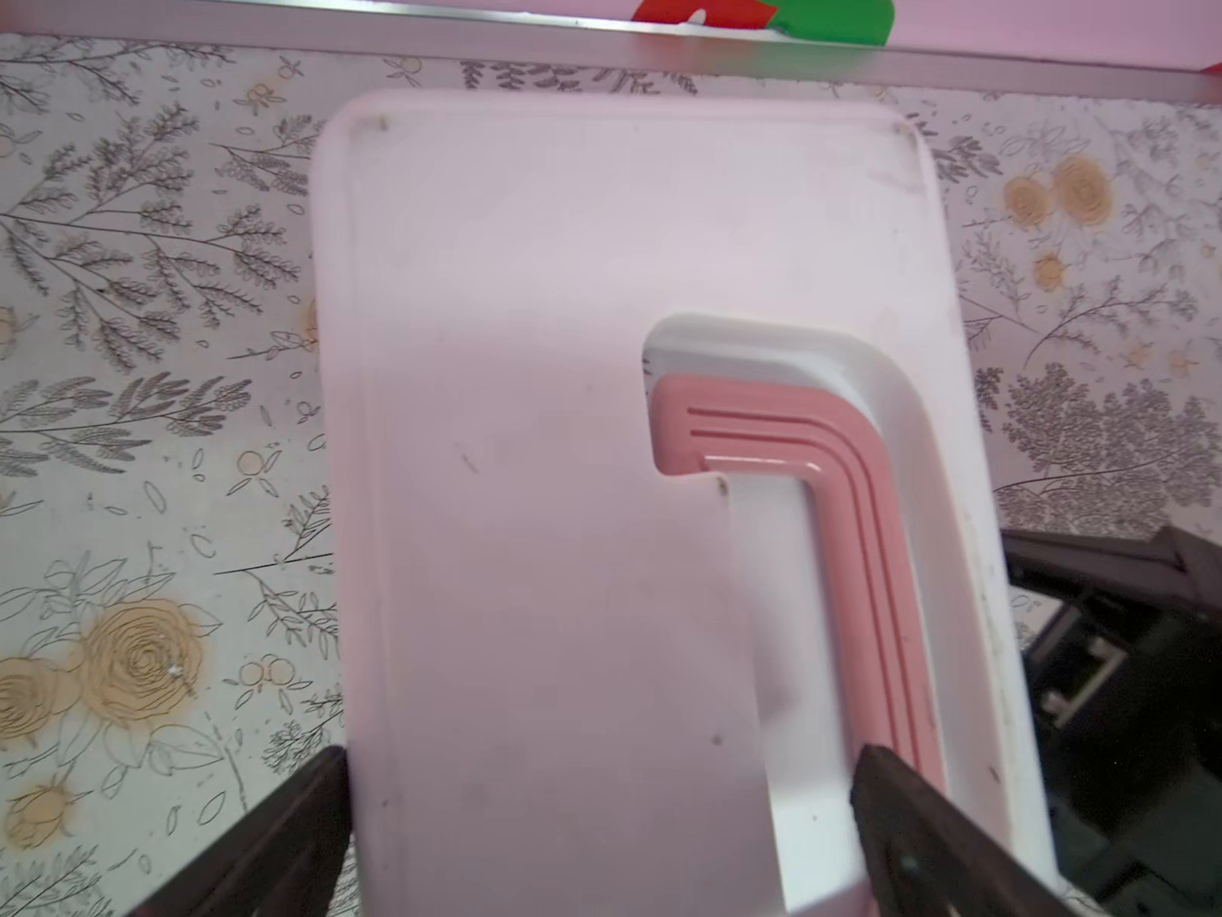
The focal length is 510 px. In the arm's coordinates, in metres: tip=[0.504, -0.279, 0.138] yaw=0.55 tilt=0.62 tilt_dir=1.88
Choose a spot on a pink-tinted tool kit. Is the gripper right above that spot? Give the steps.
Pink-tinted tool kit: pixel (673, 571)
Spot straight below the gripper: (553, 653)
Error right in the image: about 0.012 m
Error up in the image: about 0.035 m
Image right, in the arm's axes = (cos(yaw), sin(yaw)) = (cos(0.55), sin(0.55)) = (0.853, 0.523)
Image up, in the arm's axes = (-sin(yaw), cos(yaw)) = (-0.523, 0.853)
Move = error right * image right + error up * image up = 0.012 * (0.853, 0.523) + 0.035 * (-0.523, 0.853) = (-0.008, 0.036) m
Goal = tip + move = (0.504, -0.279) + (-0.008, 0.036) = (0.496, -0.243) m
Length of the move = sqrt((-0.008)^2 + 0.036^2) = 0.037 m
Lined up (within 0.02 m)? 0.037 >= 0.02, so no
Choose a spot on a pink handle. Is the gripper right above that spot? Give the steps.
Pink handle: pixel (724, 425)
Spot straight below the gripper: (553, 653)
Error right in the image: about 0.026 m
Error up in the image: about 0.063 m
Image right, in the arm's axes = (cos(yaw), sin(yaw)) = (cos(0.55), sin(0.55)) = (0.853, 0.523)
Image up, in the arm's axes = (-sin(yaw), cos(yaw)) = (-0.523, 0.853)
Move = error right * image right + error up * image up = 0.026 * (0.853, 0.523) + 0.063 * (-0.523, 0.853) = (-0.011, 0.067) m
Goal = tip + move = (0.504, -0.279) + (-0.011, 0.067) = (0.493, -0.212) m
Length of the move = sqrt((-0.011)^2 + 0.067^2) = 0.068 m
Lined up (within 0.02 m)? 0.068 >= 0.02, so no
